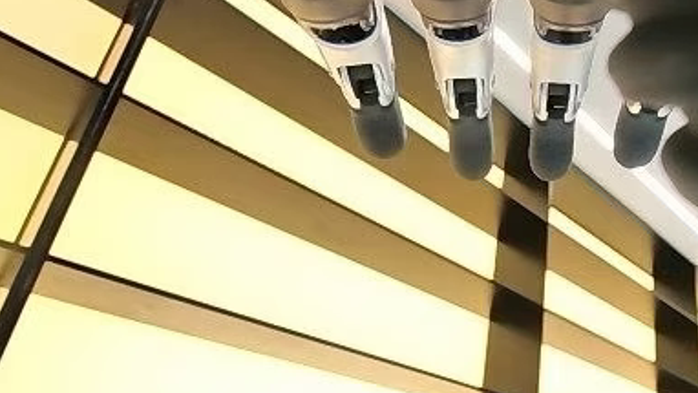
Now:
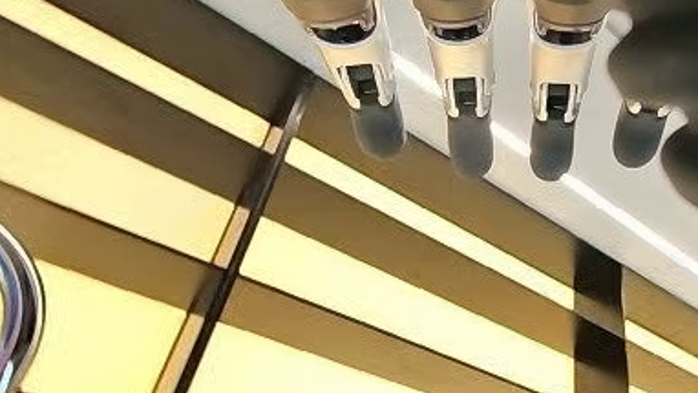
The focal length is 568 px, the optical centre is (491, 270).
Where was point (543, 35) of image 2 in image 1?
on the gripper
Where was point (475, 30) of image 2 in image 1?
on the gripper
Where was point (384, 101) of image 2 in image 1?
on the gripper
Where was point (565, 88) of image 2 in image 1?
on the gripper
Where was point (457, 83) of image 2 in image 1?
on the gripper
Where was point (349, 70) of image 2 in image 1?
on the gripper
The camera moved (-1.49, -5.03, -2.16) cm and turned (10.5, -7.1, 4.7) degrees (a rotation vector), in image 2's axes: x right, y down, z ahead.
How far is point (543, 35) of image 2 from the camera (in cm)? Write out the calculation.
Match in image 1: it moves with the camera, so can't triangulate
Depth ≈ 15.1 cm
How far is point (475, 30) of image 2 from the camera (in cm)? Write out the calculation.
Match in image 1: it moves with the camera, so can't triangulate
Depth ≈ 14.6 cm
